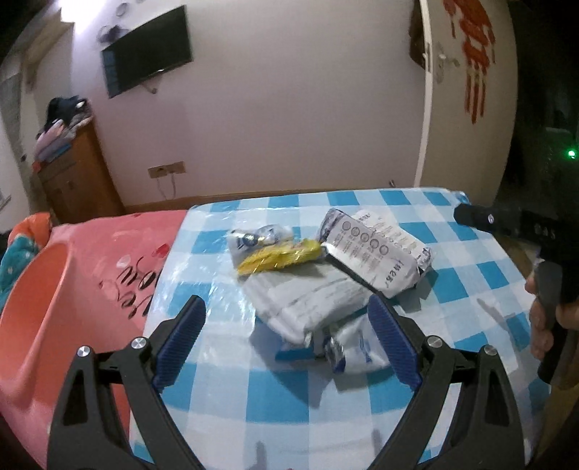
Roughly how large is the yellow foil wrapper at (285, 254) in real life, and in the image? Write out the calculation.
Physical span ≈ 8.2 cm
Edge pixels: (239, 265), (322, 247)
Apparent span = √((322 − 239)² + (265 − 247)²) = 85 px
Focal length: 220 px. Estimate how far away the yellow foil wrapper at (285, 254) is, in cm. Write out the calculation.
Distance from the camera = focal length × physical span / apparent span = 220 × 8.2 / 85 = 21.2 cm
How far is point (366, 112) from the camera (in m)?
1.129
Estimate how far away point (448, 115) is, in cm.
76.0
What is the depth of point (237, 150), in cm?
134.5
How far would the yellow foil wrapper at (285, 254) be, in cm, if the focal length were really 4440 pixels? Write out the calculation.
Distance from the camera = focal length × physical span / apparent span = 4440 × 8.2 / 85 = 428.3 cm
